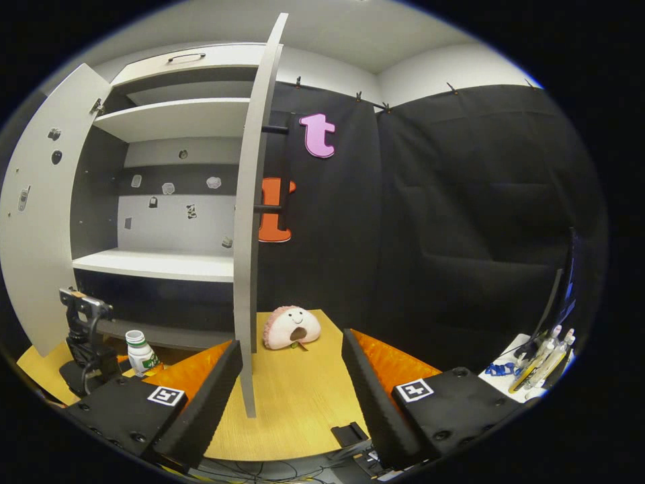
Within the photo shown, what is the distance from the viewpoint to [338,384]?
1.712 feet

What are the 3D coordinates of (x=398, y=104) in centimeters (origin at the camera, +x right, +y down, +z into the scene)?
(57.7, -106.9, 114.0)

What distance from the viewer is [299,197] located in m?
1.026

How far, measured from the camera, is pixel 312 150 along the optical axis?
1.030m

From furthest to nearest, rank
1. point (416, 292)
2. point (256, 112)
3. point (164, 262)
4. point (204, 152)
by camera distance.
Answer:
point (416, 292) → point (204, 152) → point (164, 262) → point (256, 112)

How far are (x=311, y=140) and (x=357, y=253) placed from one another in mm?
731

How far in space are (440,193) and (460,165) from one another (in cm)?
19.9

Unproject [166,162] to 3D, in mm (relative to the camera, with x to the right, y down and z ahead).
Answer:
(-570, -354, 598)

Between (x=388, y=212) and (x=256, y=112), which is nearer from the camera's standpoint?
(x=256, y=112)

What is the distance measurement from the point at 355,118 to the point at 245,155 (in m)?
1.240

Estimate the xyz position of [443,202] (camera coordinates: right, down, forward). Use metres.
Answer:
(0.601, -0.216, 0.918)

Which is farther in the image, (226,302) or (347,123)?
(347,123)

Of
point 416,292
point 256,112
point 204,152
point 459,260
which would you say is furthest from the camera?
point 416,292

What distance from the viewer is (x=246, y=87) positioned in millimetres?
507

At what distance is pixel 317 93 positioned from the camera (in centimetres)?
101.6

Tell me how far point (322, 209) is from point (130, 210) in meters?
0.877

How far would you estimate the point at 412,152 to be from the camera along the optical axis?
1.034 meters

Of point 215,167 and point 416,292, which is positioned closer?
point 215,167

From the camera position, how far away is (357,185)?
1133 millimetres

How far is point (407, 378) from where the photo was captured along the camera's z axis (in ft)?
0.256

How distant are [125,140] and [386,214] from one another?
4.337 ft

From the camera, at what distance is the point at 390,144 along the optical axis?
113.9cm

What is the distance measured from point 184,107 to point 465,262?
1.226 metres
